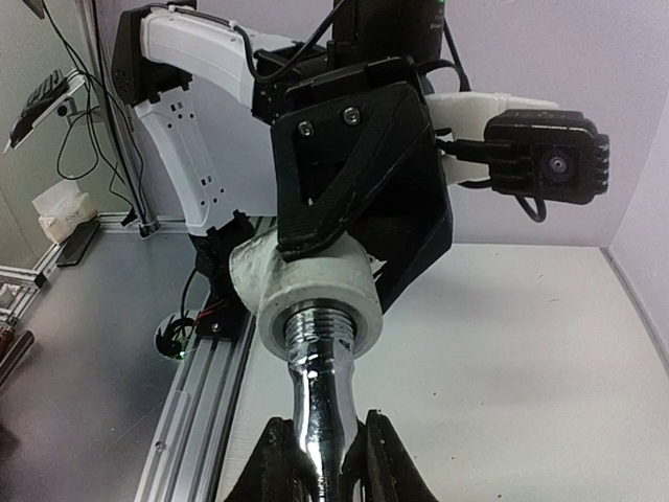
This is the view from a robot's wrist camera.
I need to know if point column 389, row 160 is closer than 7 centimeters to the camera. nope
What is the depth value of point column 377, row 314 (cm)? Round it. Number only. 11
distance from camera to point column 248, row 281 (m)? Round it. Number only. 0.13
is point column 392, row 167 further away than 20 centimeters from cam nope
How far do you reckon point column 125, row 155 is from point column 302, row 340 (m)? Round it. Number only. 0.69
